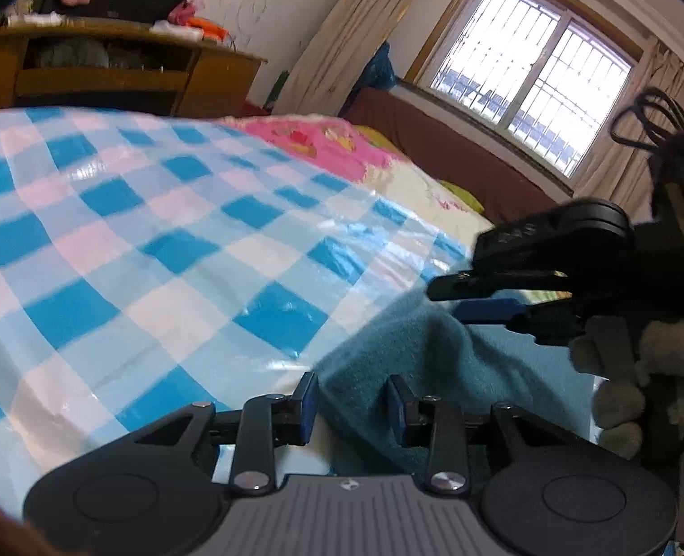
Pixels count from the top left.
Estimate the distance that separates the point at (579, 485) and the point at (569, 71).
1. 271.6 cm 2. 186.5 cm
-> 1
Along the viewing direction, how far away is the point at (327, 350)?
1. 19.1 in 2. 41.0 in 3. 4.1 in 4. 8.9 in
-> 4
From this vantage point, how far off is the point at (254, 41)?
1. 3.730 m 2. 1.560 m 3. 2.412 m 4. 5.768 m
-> 2
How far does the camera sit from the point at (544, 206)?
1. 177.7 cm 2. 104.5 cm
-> 1
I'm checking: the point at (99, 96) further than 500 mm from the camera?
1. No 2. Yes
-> 2
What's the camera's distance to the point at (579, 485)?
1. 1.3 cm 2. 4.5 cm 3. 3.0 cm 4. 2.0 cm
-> 2
